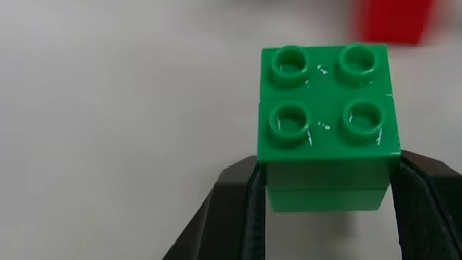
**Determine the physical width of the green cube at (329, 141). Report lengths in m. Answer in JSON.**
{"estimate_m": 0.032}

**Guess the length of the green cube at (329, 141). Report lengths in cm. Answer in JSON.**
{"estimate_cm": 4.5}

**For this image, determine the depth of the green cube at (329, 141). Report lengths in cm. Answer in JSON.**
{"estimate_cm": 9.2}

